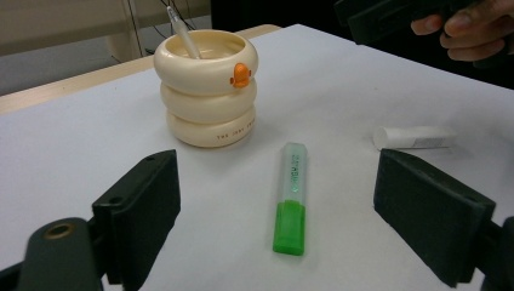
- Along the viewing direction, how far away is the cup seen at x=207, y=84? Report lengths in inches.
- The camera is 9.2 inches from the cup seen at x=207, y=84.
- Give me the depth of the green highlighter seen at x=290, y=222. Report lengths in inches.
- About 8.3 inches.
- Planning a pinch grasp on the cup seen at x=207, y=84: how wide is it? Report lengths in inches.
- About 3.8 inches across.
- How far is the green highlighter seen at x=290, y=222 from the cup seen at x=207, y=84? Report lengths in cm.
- roughly 13.8 centimetres
